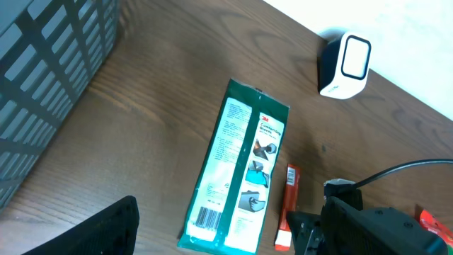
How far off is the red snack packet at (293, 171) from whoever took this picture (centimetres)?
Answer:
45.3 cm.
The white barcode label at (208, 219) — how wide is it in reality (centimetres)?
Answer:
3.6 cm.
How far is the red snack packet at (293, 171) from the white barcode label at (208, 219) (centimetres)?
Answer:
19.2 cm.
